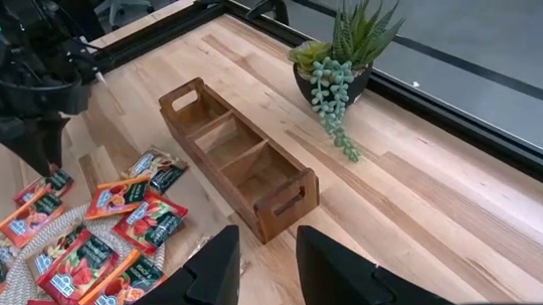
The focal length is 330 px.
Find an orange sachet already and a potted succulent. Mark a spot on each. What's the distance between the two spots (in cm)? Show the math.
Orange sachet already: at (119, 196), depth ≈ 41.4 cm
Potted succulent: at (333, 64), depth ≈ 38.9 cm
Offset in the image plane ≈ 31.0 cm
Depth offset = 41.4 - 38.9 = 2.5 cm
Distance = √(offset in the image plane² + depth offset²) = √(31.0² + 2.5²) = 31.1 cm
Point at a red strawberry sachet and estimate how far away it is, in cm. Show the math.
Pixel: (148, 225)
Opposite edges: (130, 243), (170, 202)
Size in the image = √((170 - 130)² + (243 - 202)²) = 57 px
Physical size ≈ 6.5 cm
Depth = focal length × physical size / size in the image = 330 × 6.5 / 57 = 37.6 cm
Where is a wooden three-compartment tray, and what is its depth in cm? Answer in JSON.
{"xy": [259, 180], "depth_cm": 38.9}
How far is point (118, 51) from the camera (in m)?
0.683
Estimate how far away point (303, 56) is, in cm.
42.1
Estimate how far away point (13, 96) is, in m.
0.388
